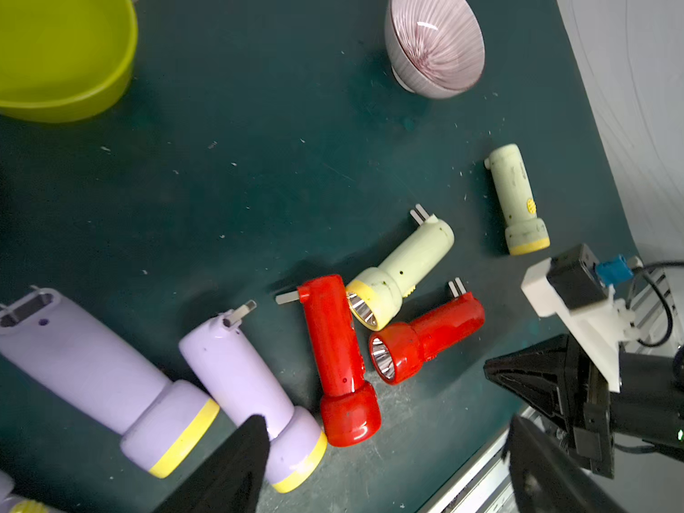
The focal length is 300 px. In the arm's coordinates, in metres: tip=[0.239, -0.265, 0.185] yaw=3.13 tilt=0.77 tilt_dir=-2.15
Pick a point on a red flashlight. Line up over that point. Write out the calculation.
Red flashlight: at (403, 345)
Going straight down, the gripper lands at: (287, 360)
Offset right in the picture: about 0.084 m
Offset up in the picture: about 0.010 m
Picture right, in the arm's axes = (cos(yaw), sin(yaw)) = (cos(3.13), sin(3.13)) = (-1.000, 0.012)
Picture up, in the arm's axes = (-sin(yaw), cos(yaw)) = (-0.012, -1.000)
Move = offset right * picture right + offset up * picture up = 0.084 * (-1.000, 0.012) + 0.010 * (-0.012, -1.000) = (-0.084, -0.009) m
Target = tip + move = (0.239, -0.265) + (-0.084, -0.009) = (0.155, -0.274) m
Distance to move = sqrt((-0.084)^2 + (-0.009)^2) = 0.084 m
Lined up to begin with (within 0.02 m)? 0.084 >= 0.02, so no
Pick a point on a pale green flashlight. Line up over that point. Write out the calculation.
Pale green flashlight: at (384, 283)
Going straight down, the gripper lands at: (287, 360)
Offset right in the picture: about 0.067 m
Offset up in the picture: about 0.058 m
Picture right, in the arm's axes = (cos(yaw), sin(yaw)) = (cos(3.13), sin(3.13)) = (-1.000, 0.012)
Picture up, in the arm's axes = (-sin(yaw), cos(yaw)) = (-0.012, -1.000)
Move = offset right * picture right + offset up * picture up = 0.067 * (-1.000, 0.012) + 0.058 * (-0.012, -1.000) = (-0.068, -0.057) m
Target = tip + move = (0.239, -0.265) + (-0.068, -0.057) = (0.171, -0.322) m
Distance to move = sqrt((-0.068)^2 + (-0.057)^2) = 0.089 m
Lined up to begin with (within 0.02 m)? 0.089 >= 0.02, so no
